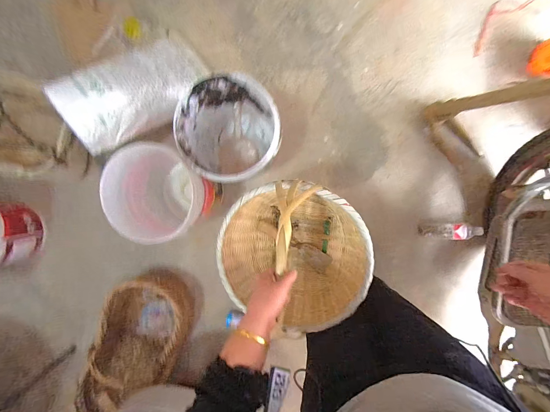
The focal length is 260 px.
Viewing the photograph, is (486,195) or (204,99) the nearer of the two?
(204,99)

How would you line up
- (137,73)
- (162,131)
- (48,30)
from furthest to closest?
(48,30) > (162,131) > (137,73)

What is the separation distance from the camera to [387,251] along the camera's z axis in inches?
41.82

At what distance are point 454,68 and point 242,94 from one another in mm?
798

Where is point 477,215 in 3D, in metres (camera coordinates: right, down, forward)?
(0.774, 0.038, 1.003)

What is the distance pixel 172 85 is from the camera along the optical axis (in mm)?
901

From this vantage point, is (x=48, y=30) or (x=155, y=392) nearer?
(x=155, y=392)

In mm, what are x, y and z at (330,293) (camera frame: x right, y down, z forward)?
(150, 237, 712)

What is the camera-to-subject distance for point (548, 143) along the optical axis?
0.779 meters

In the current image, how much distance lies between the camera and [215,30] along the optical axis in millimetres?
1027

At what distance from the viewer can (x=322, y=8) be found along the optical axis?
0.997 metres

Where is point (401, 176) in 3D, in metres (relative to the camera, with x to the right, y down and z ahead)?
(0.501, -0.115, 1.039)

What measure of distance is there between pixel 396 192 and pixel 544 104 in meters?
0.537

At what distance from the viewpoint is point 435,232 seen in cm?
101.9

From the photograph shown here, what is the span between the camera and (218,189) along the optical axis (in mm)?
1013

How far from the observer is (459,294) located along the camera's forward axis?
98.1 centimetres

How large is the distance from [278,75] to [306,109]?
174 millimetres

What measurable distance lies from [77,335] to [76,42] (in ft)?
4.407

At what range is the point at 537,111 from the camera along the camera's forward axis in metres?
0.920

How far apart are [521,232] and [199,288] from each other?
1.082m

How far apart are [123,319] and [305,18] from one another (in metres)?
1.394

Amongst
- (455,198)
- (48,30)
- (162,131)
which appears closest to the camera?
(162,131)
